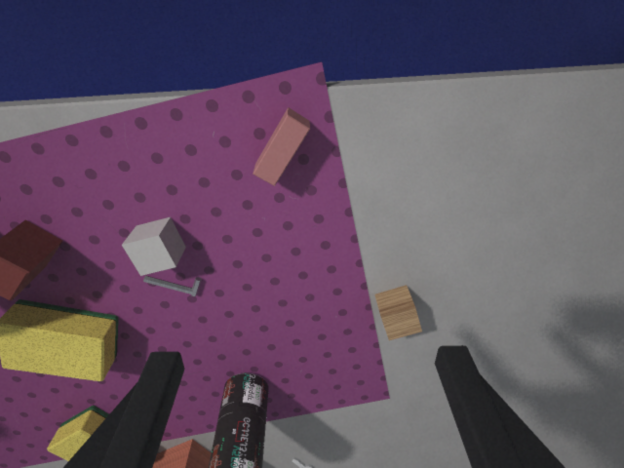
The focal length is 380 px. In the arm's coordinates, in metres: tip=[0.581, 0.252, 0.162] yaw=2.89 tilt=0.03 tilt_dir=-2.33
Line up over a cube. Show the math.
Cube: pixel (154, 246)
Spot straight below the gripper: (303, 137)
Error right in the image ≈ -0.126 m
Error up in the image ≈ -0.083 m
Image right, in the arm's axes = (cos(yaw), sin(yaw)) = (cos(2.89), sin(2.89)) = (-0.969, 0.249)
Image up, in the arm's axes = (-sin(yaw), cos(yaw)) = (-0.249, -0.969)
Move = error right × image right + error up × image up = -0.126 × (-0.969, 0.249) + (-0.083) × (-0.249, -0.969) = (0.143, 0.049) m
Goal = tip + move = (0.581, 0.252) + (0.143, 0.049) = (0.724, 0.301) m
Length of the move = √(0.143² + 0.049²) = 0.151 m
Lined up before the move (within 0.02 m)? 0.151 ≥ 0.02, so no
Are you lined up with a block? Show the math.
Block: pixel (282, 146)
Spot straight below the gripper: (303, 137)
Error right in the image ≈ -0.016 m
Error up in the image ≈ 0.001 m
Image right, in the arm's axes = (cos(yaw), sin(yaw)) = (cos(2.89), sin(2.89)) = (-0.969, 0.249)
Image up, in the arm's axes = (-sin(yaw), cos(yaw)) = (-0.249, -0.969)
Move = error right × image right + error up × image up = -0.016 × (-0.969, 0.249) + 0.001 × (-0.249, -0.969) = (0.015, -0.005) m
Goal = tip + move = (0.581, 0.252) + (0.015, -0.005) = (0.596, 0.247) m
Length of the move = √(0.015² + (-0.005)²) = 0.016 m
Lined up (within 0.02 m)? 0.016 < 0.02, so yes
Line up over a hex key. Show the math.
Hex key: pixel (175, 286)
Spot straight below the gripper: (303, 137)
Error right in the image ≈ -0.128 m
Error up in the image ≈ -0.148 m
Image right, in the arm's axes = (cos(yaw), sin(yaw)) = (cos(2.89), sin(2.89)) = (-0.969, 0.249)
Image up, in the arm's axes = (-sin(yaw), cos(yaw)) = (-0.249, -0.969)
Move = error right × image right + error up × image up = -0.128 × (-0.969, 0.249) + (-0.148) × (-0.249, -0.969) = (0.161, 0.112) m
Goal = tip + move = (0.581, 0.252) + (0.161, 0.112) = (0.742, 0.364) m
Length of the move = √(0.161² + 0.112²) = 0.196 m
Lined up before the move (within 0.02 m)? 0.196 ≥ 0.02, so no
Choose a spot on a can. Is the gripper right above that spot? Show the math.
Can: pixel (241, 423)
Spot straight below the gripper: (303, 137)
Error right in the image ≈ -0.067 m
Error up in the image ≈ -0.278 m
Image right, in the arm's axes = (cos(yaw), sin(yaw)) = (cos(2.89), sin(2.89)) = (-0.969, 0.249)
Image up, in the arm's axes = (-sin(yaw), cos(yaw)) = (-0.249, -0.969)
Move = error right × image right + error up × image up = -0.067 × (-0.969, 0.249) + (-0.278) × (-0.249, -0.969) = (0.134, 0.253) m
Goal = tip + move = (0.581, 0.252) + (0.134, 0.253) = (0.715, 0.505) m
Length of the move = √(0.134² + 0.253²) = 0.286 m
Lined up (within 0.02 m)? 0.286 ≥ 0.02, so no
